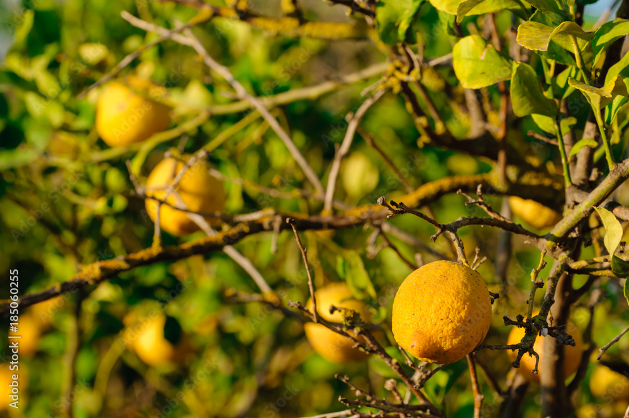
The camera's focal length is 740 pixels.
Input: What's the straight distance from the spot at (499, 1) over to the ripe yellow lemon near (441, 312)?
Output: Roughly 203 mm.
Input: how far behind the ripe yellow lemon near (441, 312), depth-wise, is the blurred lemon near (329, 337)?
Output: The gap is 283 mm.
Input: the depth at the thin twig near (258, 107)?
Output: Looks like 714 mm.
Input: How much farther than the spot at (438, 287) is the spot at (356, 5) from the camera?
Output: Around 117 mm, I think.
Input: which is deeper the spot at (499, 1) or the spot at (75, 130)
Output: The farther one is the spot at (75, 130).
